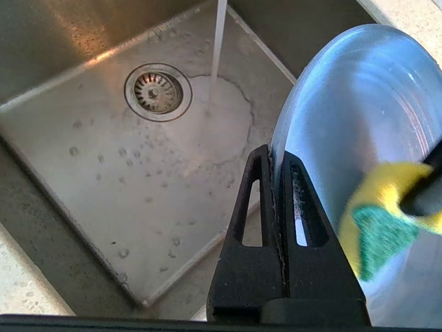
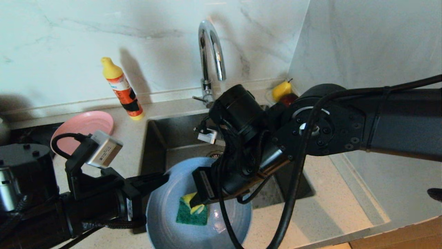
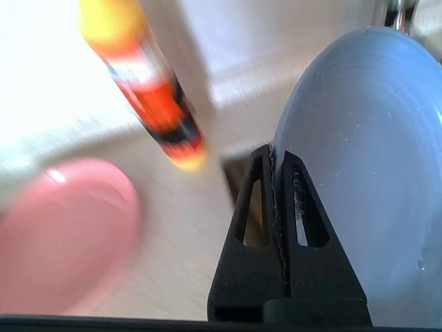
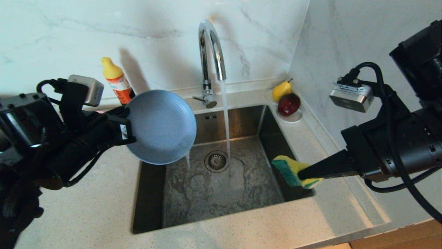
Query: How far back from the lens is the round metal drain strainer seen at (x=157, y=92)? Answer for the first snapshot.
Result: 0.536 meters.
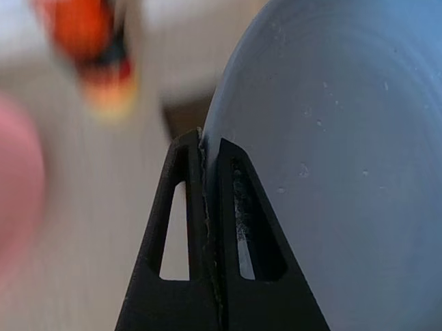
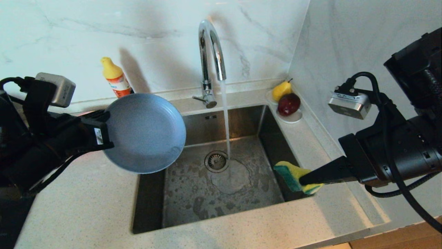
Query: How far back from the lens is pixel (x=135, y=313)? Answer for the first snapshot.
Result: 0.415 meters.
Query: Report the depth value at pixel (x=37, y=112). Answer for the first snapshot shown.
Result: 0.477 meters.
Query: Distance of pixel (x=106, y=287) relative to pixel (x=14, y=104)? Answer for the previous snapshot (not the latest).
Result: 0.218 meters.
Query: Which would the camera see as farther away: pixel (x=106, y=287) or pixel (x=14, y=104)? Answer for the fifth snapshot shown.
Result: Pixel (x=14, y=104).
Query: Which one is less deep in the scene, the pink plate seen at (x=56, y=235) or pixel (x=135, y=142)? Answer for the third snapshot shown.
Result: The pink plate seen at (x=56, y=235).
